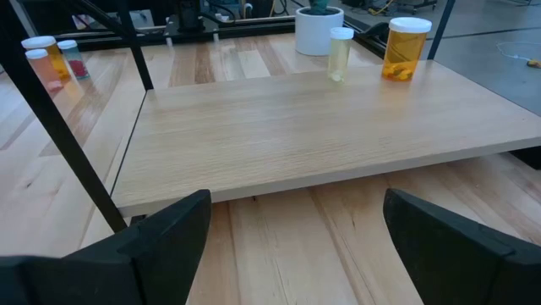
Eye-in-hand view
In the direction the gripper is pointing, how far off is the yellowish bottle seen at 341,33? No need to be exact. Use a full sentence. To be level with the yellowish bottle seen at 341,33, the gripper must still advance 26 centimeters.
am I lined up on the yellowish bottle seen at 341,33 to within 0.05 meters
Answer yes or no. No
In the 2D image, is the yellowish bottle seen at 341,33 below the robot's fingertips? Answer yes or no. No.
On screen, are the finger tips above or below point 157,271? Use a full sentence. The finger tips appear above point 157,271 in the image.
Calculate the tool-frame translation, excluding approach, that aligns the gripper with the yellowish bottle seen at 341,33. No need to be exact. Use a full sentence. To center the yellowish bottle seen at 341,33 on the tool axis, the gripper moves 7 centimeters to the right and 8 centimeters up.
